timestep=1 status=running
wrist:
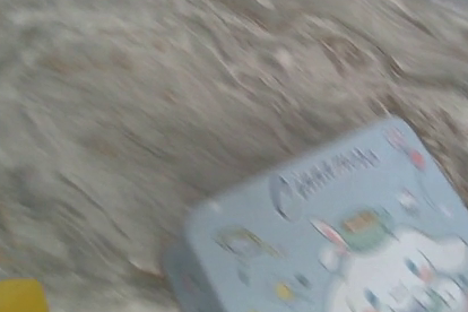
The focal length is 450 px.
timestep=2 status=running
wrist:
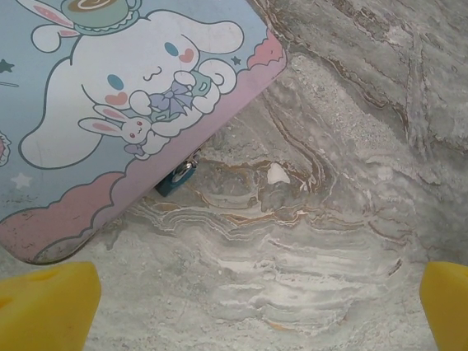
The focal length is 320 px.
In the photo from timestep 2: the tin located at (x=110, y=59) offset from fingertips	Left by 0.068 m, then up by 0.049 m, then forward by 0.082 m.
